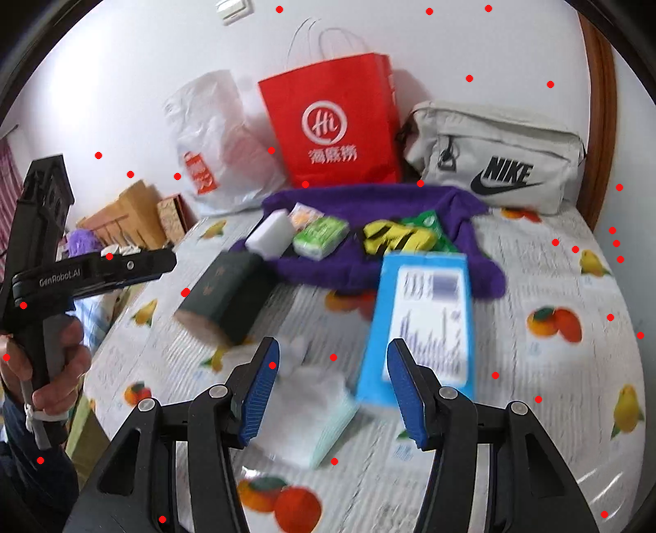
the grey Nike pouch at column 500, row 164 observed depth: 0.318 m
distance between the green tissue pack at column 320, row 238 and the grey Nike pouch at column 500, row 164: 0.324 m
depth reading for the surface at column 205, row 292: 0.278 m
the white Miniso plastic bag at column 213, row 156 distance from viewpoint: 0.415 m
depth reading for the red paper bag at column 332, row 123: 0.390 m
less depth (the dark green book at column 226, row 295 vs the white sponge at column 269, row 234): The dark green book
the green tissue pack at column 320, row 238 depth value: 0.360 m
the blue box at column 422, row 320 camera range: 0.197 m
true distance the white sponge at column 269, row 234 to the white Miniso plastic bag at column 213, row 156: 0.233 m
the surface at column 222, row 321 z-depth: 0.256 m
